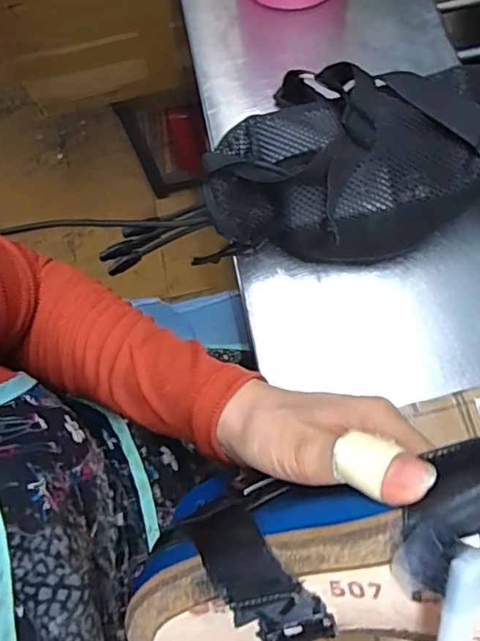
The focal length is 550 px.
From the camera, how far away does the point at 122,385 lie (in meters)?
0.327

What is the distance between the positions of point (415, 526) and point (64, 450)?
15.7 centimetres

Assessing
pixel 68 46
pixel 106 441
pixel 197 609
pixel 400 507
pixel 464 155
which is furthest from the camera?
pixel 68 46

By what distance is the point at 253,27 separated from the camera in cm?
49.2

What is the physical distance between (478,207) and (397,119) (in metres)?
0.119

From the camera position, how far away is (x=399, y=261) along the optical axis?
16.70 inches

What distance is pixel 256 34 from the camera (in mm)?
490

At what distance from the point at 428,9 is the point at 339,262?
279mm

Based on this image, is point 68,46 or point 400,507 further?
point 68,46

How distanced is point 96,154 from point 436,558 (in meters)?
1.378

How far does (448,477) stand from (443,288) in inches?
9.21

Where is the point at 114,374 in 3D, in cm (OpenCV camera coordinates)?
(-7.1, 2.7, 32.7)

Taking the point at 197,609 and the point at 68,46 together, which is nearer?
the point at 197,609

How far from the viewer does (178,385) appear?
29.9cm

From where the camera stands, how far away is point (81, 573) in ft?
0.778

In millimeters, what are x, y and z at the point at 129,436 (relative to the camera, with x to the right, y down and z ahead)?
(-75, 74, 395)

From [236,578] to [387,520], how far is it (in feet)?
0.219

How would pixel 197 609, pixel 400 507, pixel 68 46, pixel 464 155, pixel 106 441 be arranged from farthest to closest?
pixel 68 46 → pixel 106 441 → pixel 464 155 → pixel 197 609 → pixel 400 507

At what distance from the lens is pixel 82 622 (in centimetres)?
23.5

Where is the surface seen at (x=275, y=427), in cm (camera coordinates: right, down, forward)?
(1.7, 4.6, 26.1)

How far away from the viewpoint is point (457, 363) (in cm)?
40.4

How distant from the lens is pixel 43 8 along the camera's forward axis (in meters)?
0.702

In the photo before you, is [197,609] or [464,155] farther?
[464,155]
